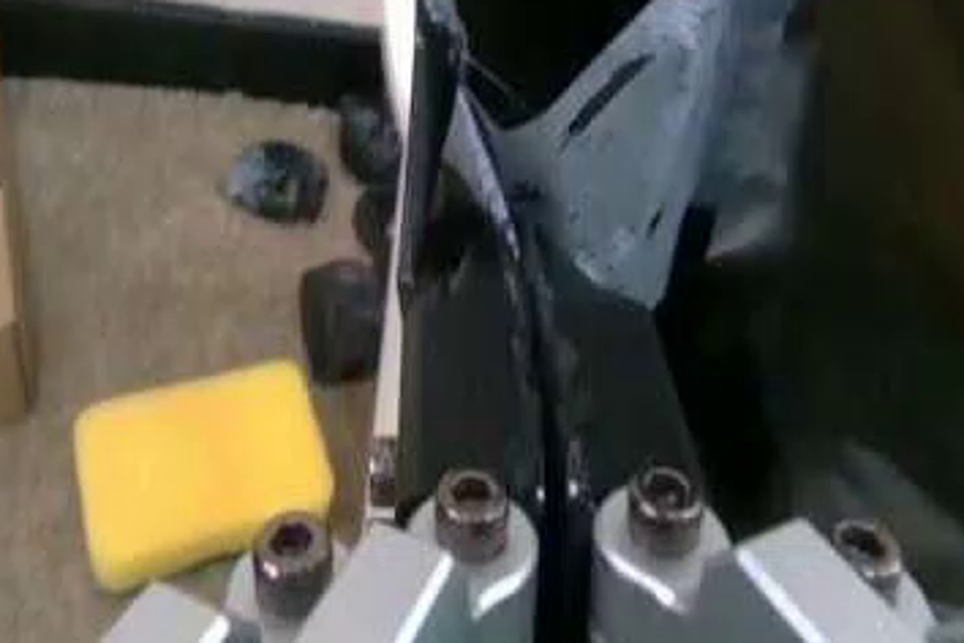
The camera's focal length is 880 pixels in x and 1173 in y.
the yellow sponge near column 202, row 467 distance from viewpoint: 41.7 centimetres
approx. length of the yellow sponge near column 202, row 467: 11.4 centimetres
